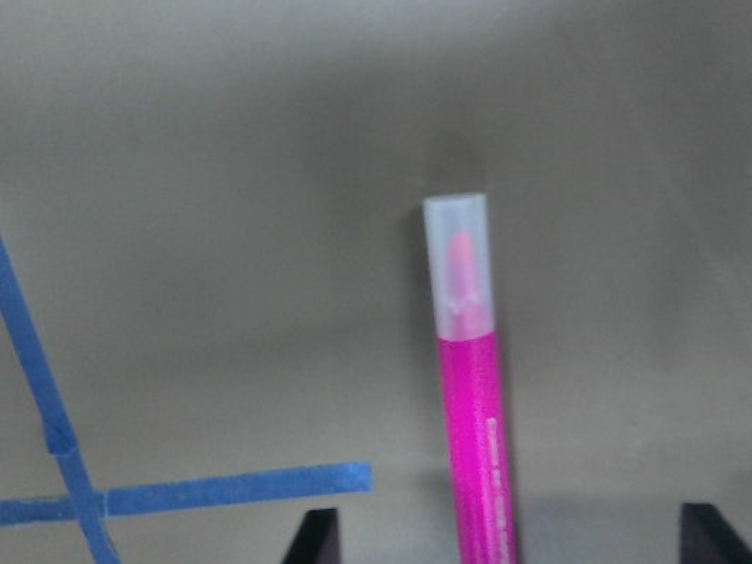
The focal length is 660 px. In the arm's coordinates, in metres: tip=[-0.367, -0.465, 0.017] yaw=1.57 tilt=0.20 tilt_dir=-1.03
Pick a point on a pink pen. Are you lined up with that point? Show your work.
Pink pen: at (457, 216)
Going straight down, the gripper lands at: (517, 471)
Error right in the image ~ -0.015 m
Error up in the image ~ 0.075 m
Image right, in the arm's axes = (cos(yaw), sin(yaw)) = (cos(1.57), sin(1.57)) = (0.001, 1.000)
Image up, in the arm's axes = (-sin(yaw), cos(yaw)) = (-1.000, 0.001)
Move = error right * image right + error up * image up = -0.015 * (0.001, 1.000) + 0.075 * (-1.000, 0.001) = (-0.075, -0.015) m
New position = tip + move = (-0.367, -0.465) + (-0.075, -0.015) = (-0.442, -0.480) m
Length of the move = sqrt((-0.075)**2 + (-0.015)**2) = 0.076 m
Lined up (within 0.02 m)? 0.076 >= 0.02, so no
